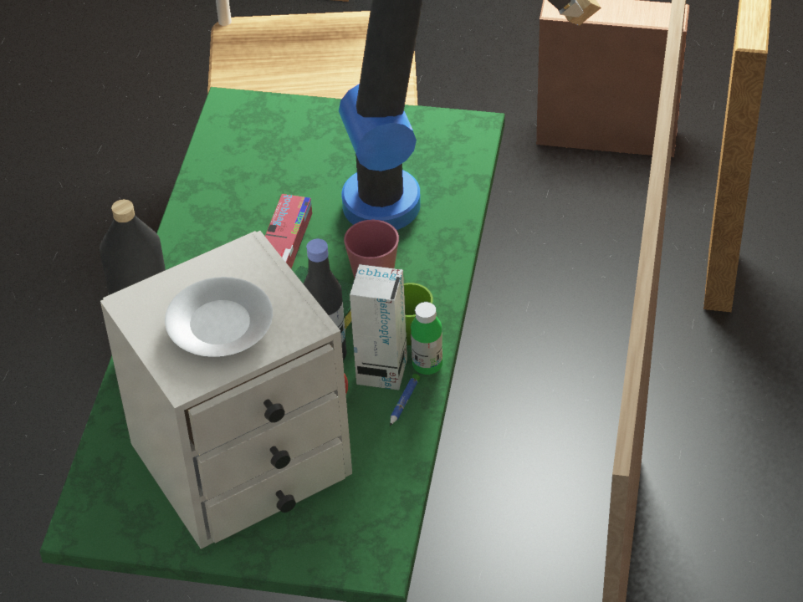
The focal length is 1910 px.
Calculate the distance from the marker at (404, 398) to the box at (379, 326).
roughly 0.13 m
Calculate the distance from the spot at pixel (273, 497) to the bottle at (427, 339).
roughly 0.34 m
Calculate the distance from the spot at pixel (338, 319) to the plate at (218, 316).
roughly 0.32 m
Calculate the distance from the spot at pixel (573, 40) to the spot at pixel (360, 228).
roughly 1.48 m
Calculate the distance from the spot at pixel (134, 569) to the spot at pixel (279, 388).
roughly 0.37 m
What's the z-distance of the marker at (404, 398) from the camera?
Around 2.82 m.
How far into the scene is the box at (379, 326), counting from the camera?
About 2.75 m from the camera.
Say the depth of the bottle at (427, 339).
2.80 m, roughly.
